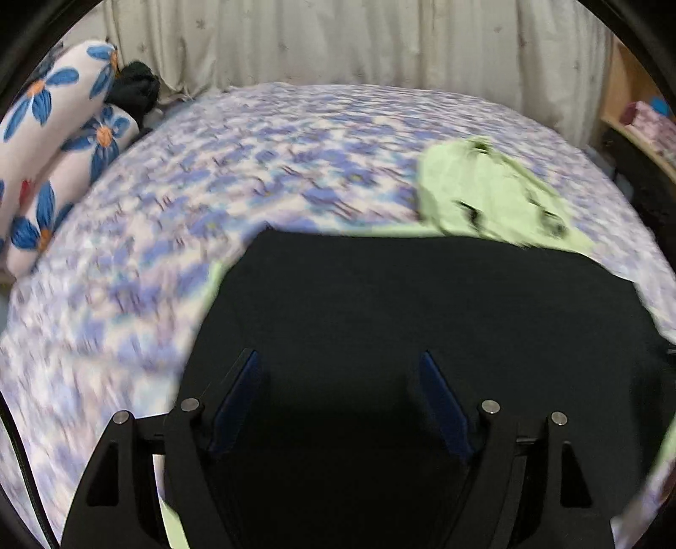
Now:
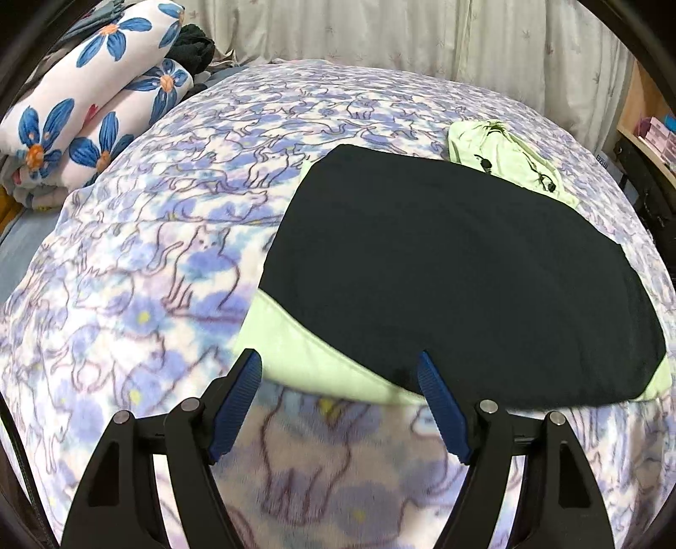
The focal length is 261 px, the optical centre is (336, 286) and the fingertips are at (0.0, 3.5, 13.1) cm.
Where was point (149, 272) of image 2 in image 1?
[74, 426]
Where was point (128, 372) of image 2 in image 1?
out of view
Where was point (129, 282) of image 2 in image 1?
[63, 433]
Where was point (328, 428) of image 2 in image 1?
out of view
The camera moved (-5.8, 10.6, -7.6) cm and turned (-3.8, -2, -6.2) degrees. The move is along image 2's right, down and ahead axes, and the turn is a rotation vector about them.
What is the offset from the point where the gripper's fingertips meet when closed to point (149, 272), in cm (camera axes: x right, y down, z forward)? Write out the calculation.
In image 1: (74, 426)
Lens distortion: too large to triangulate
Depth ~ 20.4 cm
Right of the camera ~ -18.0 cm
Down from the camera ~ -1.3 cm
From the fingertips = (right, down, depth) - fingertips = (-18.0, -1.3, 20.4) - (0.0, 3.5, 13.1) = (-18.0, -4.8, 7.3) cm
Between the fingers? no
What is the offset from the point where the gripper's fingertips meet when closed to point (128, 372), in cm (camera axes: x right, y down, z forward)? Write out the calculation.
In image 1: out of view, so can't triangulate
Depth ~ 15.0 cm
Right of the camera ~ -16.6 cm
Down from the camera ~ 6.9 cm
From the fingertips = (right, down, depth) - fingertips = (-16.6, 6.9, 15.0) - (0.0, 3.5, 13.1) = (-16.6, 3.4, 1.9) cm
Between the fingers? no
